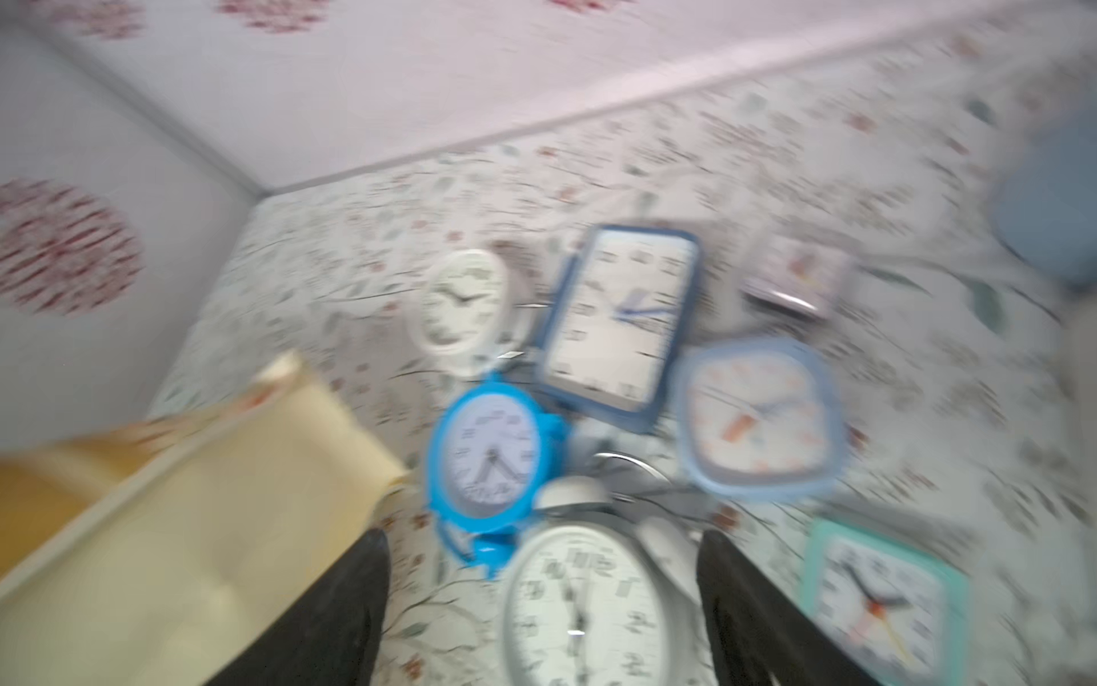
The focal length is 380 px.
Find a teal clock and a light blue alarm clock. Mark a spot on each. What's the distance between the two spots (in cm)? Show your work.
Teal clock: at (881, 596), depth ≈ 20.8 cm
Light blue alarm clock: at (497, 441), depth ≈ 30.6 cm
Offset across the image ≈ 22.6 cm
Depth offset = 30.6 - 20.8 = 9.8 cm
Total distance = √(offset across the image² + depth offset²) = √(22.6² + 9.8²) = 24.6 cm
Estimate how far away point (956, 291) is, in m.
0.251
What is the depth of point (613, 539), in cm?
22.3
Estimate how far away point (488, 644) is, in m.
0.277
